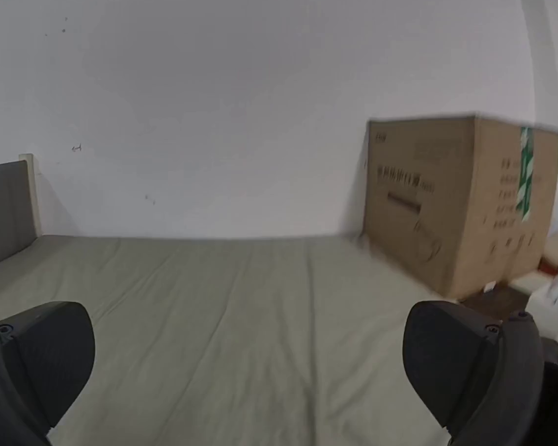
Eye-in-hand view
| lens-to-surface at (x=211, y=114) distance (centimeters) | 99.4 |
| the surface at (x=338, y=53) observed depth (centimeters) | 98.9 |
| measured depth of the surface at (x=264, y=169) (centimeters) | 109.7 |
| the surface at (x=102, y=110) z distance from camera (centimeters) | 90.7 |
| the surface at (x=206, y=96) z distance from camera (centimeters) | 96.7 |
| lens-to-surface at (x=342, y=158) distance (centimeters) | 114.0 |
| distance the surface at (x=211, y=114) to the surface at (x=232, y=183) (centimeters) | 28.8 |
